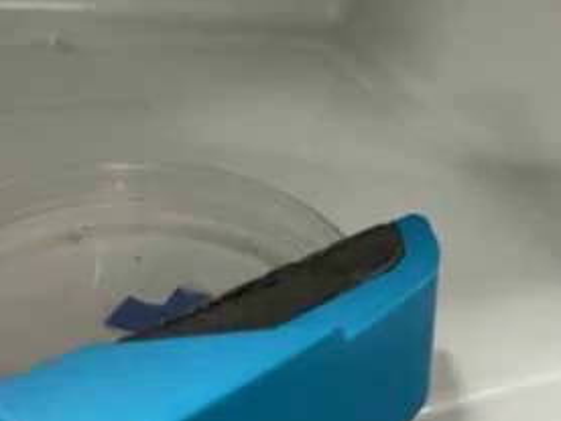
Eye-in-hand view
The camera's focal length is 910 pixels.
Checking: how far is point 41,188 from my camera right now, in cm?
It's about 22.4 cm away.

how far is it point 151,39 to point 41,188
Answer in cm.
15.1 cm

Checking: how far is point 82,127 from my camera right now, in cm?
It's 29.3 cm away.

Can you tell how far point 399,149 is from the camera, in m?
About 0.318 m.

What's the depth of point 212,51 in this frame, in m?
That's 0.364 m.

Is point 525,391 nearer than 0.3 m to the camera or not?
Yes.

